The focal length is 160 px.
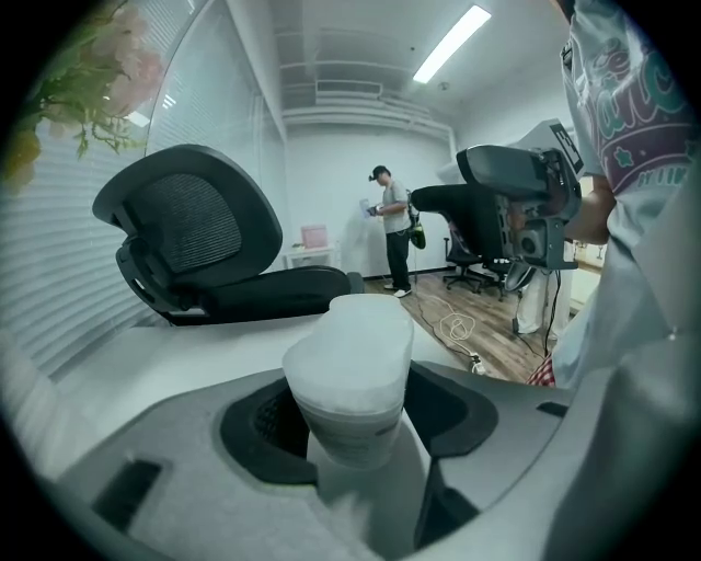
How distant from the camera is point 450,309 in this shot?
1737 millimetres

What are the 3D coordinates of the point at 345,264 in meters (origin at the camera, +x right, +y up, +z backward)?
(-0.174, 0.295, -2.666)

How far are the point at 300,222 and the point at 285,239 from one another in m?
0.572

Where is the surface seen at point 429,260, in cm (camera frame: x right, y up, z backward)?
(142.6, 43.7, -303.3)

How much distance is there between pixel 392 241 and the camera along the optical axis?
1880 millimetres

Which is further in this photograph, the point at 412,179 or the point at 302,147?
the point at 412,179

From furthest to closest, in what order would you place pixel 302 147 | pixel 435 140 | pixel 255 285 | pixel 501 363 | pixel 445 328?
1. pixel 435 140
2. pixel 302 147
3. pixel 445 328
4. pixel 501 363
5. pixel 255 285

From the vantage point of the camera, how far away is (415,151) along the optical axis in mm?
2443

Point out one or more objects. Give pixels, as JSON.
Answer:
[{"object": "container", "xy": [347, 377]}, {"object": "black office chair", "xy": [197, 252]}, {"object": "person", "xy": [389, 225]}]

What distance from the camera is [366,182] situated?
2422 mm

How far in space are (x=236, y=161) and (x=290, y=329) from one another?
1154 mm

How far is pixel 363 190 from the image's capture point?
2442mm

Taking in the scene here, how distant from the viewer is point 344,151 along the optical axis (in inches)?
87.64

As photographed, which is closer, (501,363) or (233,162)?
(233,162)

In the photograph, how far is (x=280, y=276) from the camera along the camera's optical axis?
0.218 metres

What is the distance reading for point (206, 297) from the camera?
191mm

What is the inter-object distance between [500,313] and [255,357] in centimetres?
218.9

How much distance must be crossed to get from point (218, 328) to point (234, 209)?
191mm
